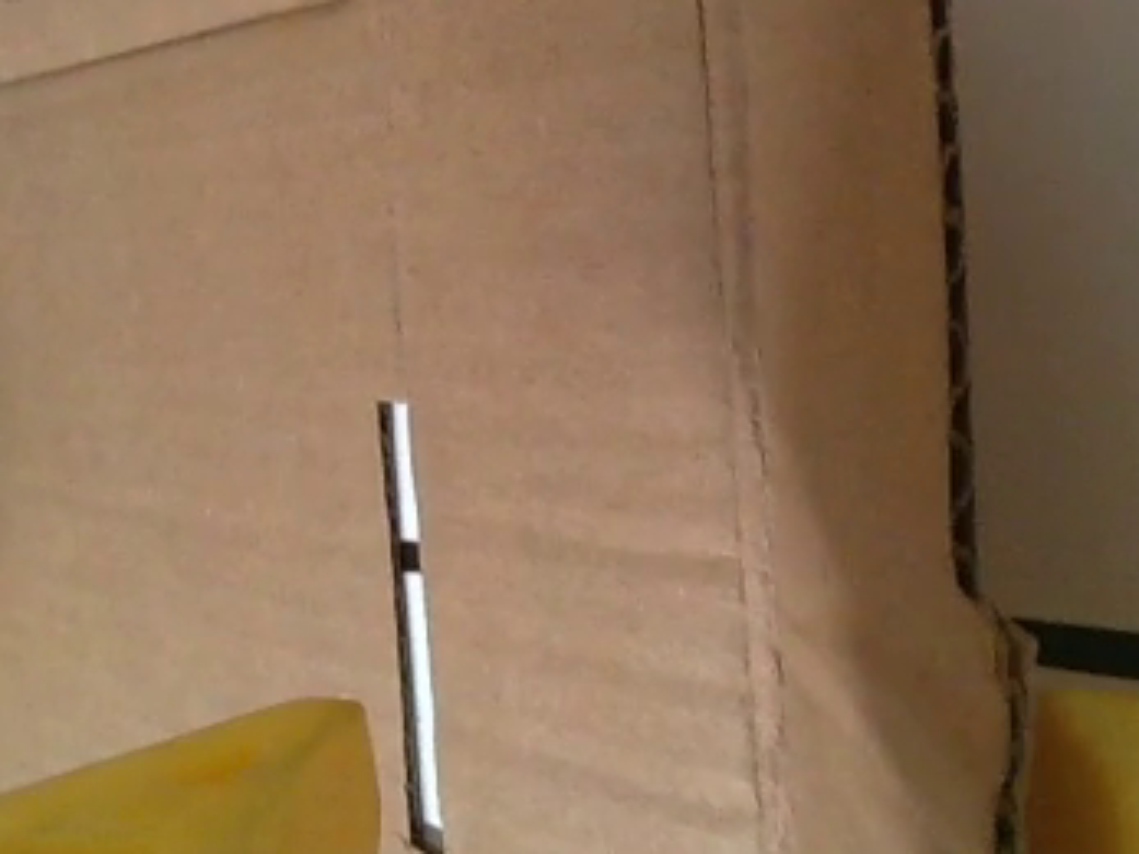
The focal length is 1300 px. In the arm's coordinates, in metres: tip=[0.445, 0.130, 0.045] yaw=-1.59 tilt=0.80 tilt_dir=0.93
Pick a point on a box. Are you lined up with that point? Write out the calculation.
Box: pixel (60, 287)
Where the gripper would land, going straight down: (897, 662)
Offset right in the image ≈ -0.164 m
Offset up in the image ≈ 0.032 m
Image right, in the arm's axes = (cos(yaw), sin(yaw)) = (cos(-1.59), sin(-1.59)) = (-0.019, -1.000)
Image up, in the arm's axes = (-sin(yaw), cos(yaw)) = (1.000, -0.019)
Move = offset right · image right + offset up · image up = -0.164 · (-0.019, -1.000) + 0.032 · (1.000, -0.019) = (0.035, 0.163) m
Target = tip + move = (0.445, 0.130) + (0.035, 0.163) = (0.480, 0.293) m
Length of the move = √(0.035² + 0.163²) = 0.167 m
Lined up (within 0.02 m)? 0.167 ≥ 0.02, so no
